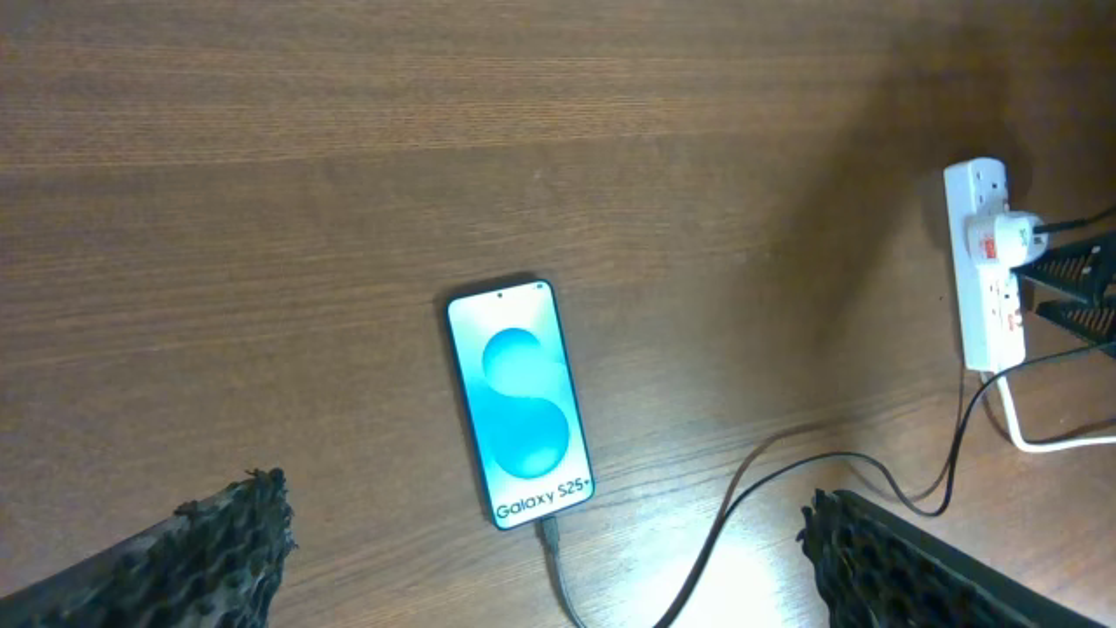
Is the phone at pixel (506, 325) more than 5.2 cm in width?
yes
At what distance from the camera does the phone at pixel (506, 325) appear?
approximately 37.6 cm
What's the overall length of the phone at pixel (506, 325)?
approximately 15.4 cm
